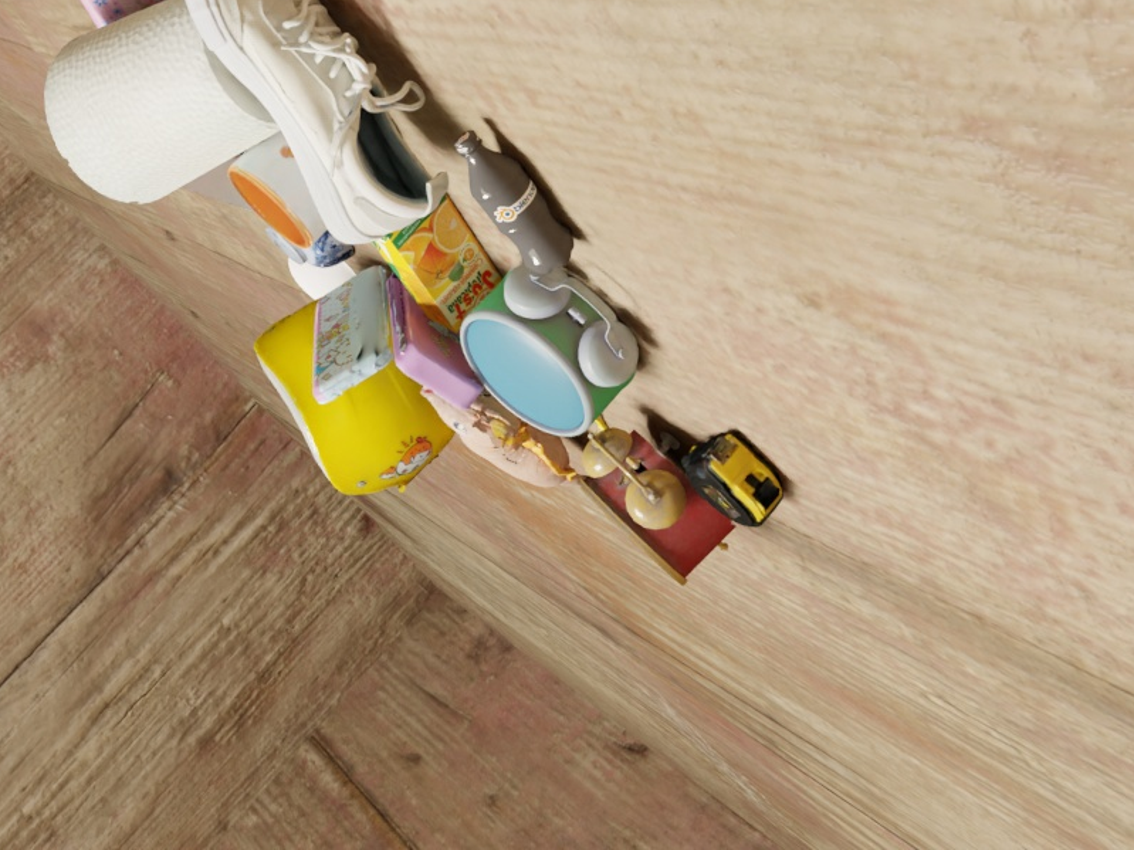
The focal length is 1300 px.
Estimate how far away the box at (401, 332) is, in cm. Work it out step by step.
Endpoints: (313, 388), (483, 388)
True span ~ 14.2 cm
Apparent span = 483 - 313 = 170 px
Depth = focal length * true span / apparent span = 1300 * 14.2 / 170 = 108.6 cm
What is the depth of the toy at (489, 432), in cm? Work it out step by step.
Endpoints: (422, 392), (576, 478)
True span ~ 15.8 cm
Apparent span = sqrt((576 - 422)**2 + (478 - 392)**2) = 176 px
Depth = focal length * true span / apparent span = 1300 * 15.8 / 176 = 116.7 cm
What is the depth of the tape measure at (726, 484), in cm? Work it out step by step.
Endpoints: (696, 444), (769, 517)
True span ~ 7.6 cm
Apparent span = sqrt((769 - 696)**2 + (517 - 444)**2) = 103 px
Depth = focal length * true span / apparent span = 1300 * 7.6 / 103 = 95.9 cm
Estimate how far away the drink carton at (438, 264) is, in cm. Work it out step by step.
Endpoints: (391, 233), (459, 330)
True span ~ 9.2 cm
Apparent span = sqrt((459 - 391)**2 + (330 - 233)**2) = 118 px
Depth = focal length * true span / apparent span = 1300 * 9.2 / 118 = 101.4 cm
